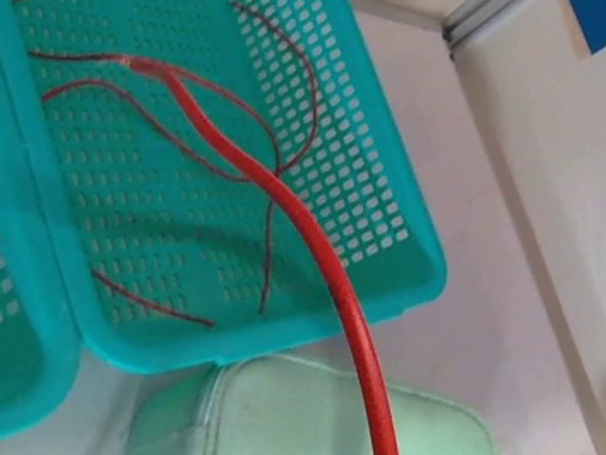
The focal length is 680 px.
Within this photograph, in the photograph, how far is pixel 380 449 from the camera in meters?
0.083

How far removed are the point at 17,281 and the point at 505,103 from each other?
0.674 meters

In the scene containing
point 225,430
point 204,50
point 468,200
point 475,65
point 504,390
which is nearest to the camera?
point 225,430

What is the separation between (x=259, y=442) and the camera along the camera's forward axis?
343mm

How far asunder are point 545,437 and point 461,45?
0.500 m

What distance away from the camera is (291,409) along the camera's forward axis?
1.189ft

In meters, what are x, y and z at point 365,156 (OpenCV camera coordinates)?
(0.047, -0.052, 0.500)

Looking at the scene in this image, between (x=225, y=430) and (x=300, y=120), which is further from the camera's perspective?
(x=300, y=120)

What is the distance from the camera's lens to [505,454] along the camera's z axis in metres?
0.584

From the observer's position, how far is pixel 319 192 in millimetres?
525

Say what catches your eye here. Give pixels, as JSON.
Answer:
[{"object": "red cable", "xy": [355, 327]}]

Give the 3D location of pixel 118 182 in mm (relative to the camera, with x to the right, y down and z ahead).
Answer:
(-119, -29, 461)

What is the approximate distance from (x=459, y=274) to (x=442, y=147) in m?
0.149

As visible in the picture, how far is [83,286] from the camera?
0.307 m

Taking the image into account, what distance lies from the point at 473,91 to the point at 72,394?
639mm

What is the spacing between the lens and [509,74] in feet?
2.711

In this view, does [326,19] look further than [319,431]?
Yes

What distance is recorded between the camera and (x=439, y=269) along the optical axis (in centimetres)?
46.1
